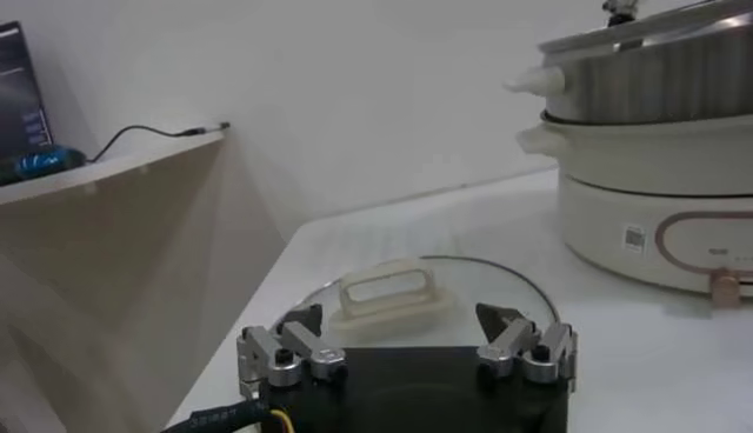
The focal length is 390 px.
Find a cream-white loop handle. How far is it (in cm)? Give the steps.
Pixel: (404, 266)
Edge pixels: (339, 297), (433, 276)
Span in the image = √((433 - 339)² + (297 - 276)²) = 96 px
Real span ≈ 8.9 cm
Distance = focal length · real span / span in the image = 390 · 8.9 / 96 = 36.2 cm
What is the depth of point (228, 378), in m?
0.35
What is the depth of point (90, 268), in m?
0.83
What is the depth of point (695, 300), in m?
0.31
